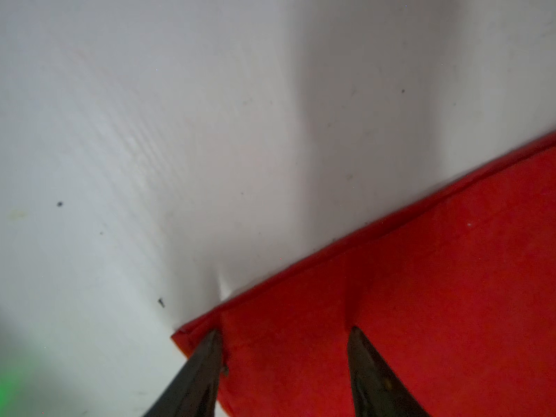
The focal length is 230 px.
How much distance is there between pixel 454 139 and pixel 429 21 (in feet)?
0.127

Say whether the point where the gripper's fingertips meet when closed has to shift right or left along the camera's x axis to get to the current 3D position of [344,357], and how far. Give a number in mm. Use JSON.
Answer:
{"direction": "right", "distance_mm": 27}

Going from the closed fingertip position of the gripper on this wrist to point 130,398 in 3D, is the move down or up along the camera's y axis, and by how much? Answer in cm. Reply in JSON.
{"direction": "down", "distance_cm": 2.6}

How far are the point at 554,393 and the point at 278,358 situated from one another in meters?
0.199

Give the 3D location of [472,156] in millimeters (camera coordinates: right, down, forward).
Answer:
(76, -19, 89)

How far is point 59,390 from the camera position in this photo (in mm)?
95

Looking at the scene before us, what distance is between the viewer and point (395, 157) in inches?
3.31

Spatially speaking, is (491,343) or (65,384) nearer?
(65,384)

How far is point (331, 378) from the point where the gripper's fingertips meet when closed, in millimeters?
31

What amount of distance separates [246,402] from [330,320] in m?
0.050

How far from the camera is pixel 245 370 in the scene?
9.7cm

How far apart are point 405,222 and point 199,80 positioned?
3.44 inches

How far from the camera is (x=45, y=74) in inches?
2.40

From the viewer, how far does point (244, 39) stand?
0.212ft

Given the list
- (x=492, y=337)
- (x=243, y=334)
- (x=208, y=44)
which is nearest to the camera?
(x=208, y=44)

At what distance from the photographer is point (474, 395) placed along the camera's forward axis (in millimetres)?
132

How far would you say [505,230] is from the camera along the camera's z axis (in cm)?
9.7

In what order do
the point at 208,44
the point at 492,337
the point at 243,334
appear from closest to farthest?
the point at 208,44
the point at 243,334
the point at 492,337

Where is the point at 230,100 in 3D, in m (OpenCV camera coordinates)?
(-0.014, -0.030, 0.069)

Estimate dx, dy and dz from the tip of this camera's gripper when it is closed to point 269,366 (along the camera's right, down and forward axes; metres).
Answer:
(-0.005, 0.012, 0.002)

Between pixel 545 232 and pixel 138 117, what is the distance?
0.164 metres

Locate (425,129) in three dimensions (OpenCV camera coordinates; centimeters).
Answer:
(5.3, -2.6, 8.2)

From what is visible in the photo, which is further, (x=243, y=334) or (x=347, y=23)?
(x=243, y=334)

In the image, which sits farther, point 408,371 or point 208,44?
point 408,371

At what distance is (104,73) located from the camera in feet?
0.206

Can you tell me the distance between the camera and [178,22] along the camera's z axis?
61 mm

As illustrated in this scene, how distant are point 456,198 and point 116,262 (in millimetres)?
130
